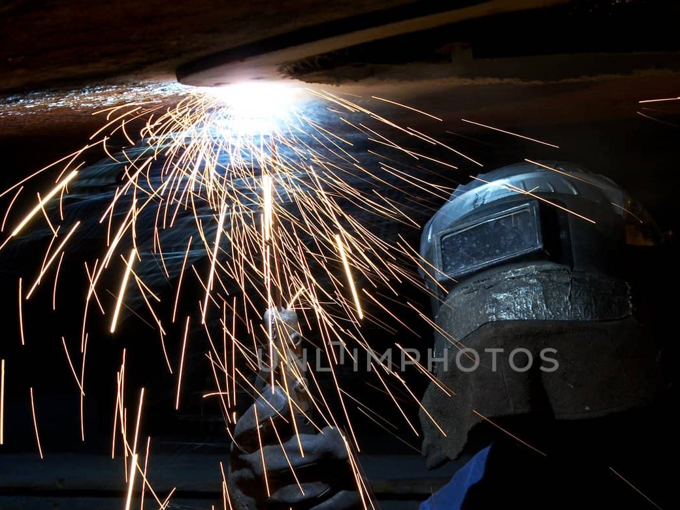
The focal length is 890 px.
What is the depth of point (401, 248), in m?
1.375
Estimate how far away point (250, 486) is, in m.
0.963
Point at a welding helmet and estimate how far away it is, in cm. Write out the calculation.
Position in the image: (535, 302)
Edges: (456, 457), (579, 166)
Apparent size = √((579 - 456)² + (457 - 166)²) = 316 px
Real size ≈ 33.2 cm
Distance = focal length × real size / apparent size = 890 × 33.2 / 316 = 93.5 cm
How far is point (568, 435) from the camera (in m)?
1.024
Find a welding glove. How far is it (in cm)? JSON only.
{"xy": [288, 480], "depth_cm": 95.7}
